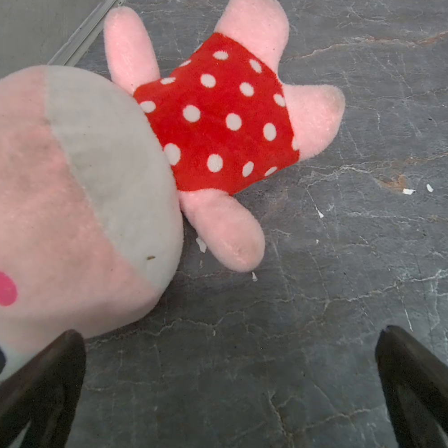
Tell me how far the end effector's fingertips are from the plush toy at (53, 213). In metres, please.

0.074 m.

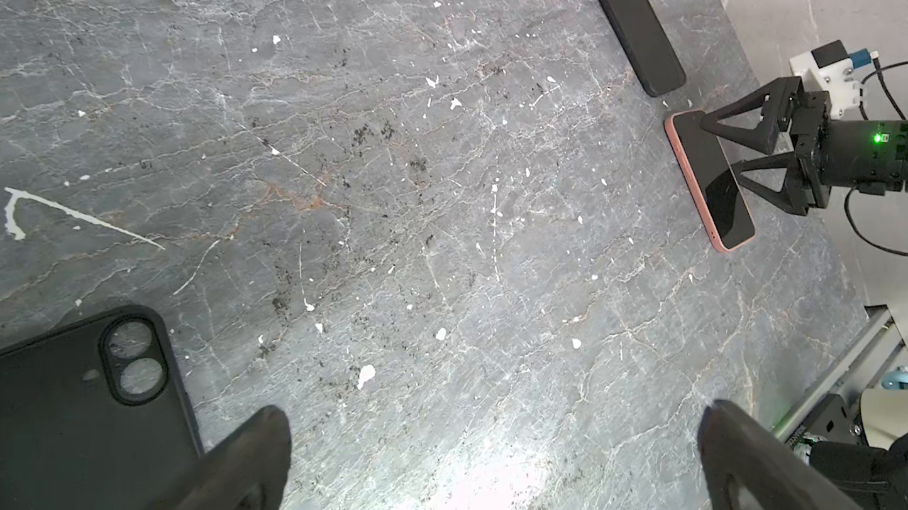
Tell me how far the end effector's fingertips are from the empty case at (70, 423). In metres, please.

0.218 m.

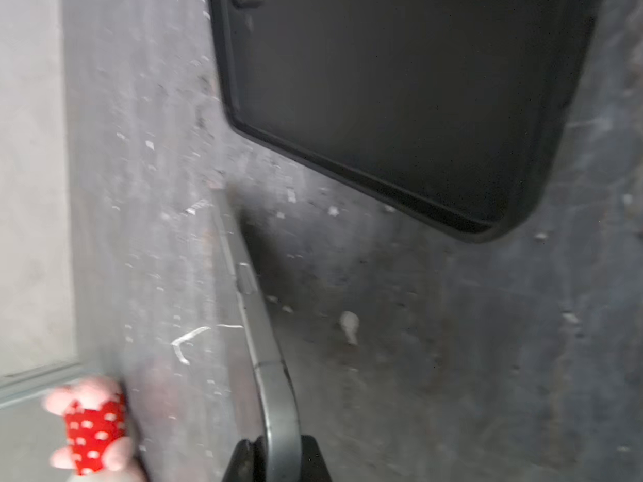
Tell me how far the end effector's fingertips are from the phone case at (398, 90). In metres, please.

0.117 m.

